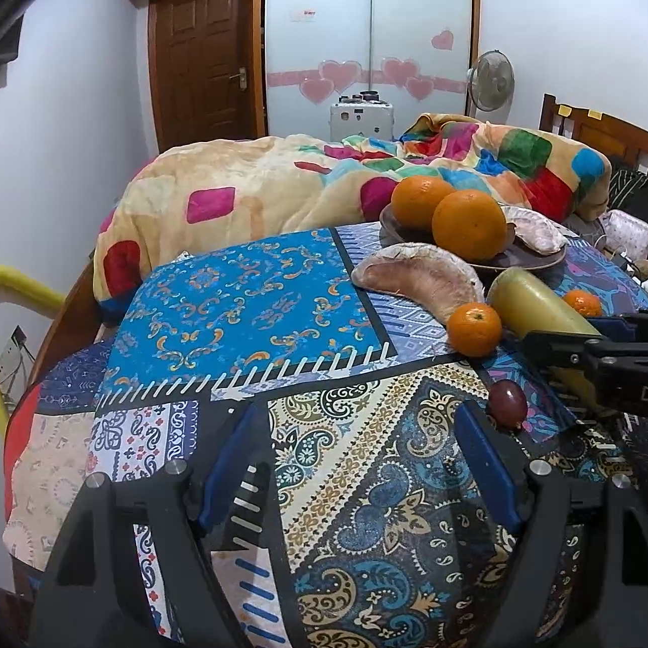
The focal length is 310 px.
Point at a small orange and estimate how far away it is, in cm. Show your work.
Location: (473, 325)
Edge pixels: (474, 302), (474, 357)
Apparent size = 357 - 302 = 55 px
Actual size ≈ 3.2 cm
Depth = focal length × actual size / apparent size = 310 × 3.2 / 55 = 18.0 cm
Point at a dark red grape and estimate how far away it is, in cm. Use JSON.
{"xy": [507, 406], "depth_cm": 13.5}
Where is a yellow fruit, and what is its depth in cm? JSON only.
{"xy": [468, 221], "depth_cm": 21.7}
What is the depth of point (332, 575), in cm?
8.8
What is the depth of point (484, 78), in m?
1.235
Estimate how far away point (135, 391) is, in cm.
15.6
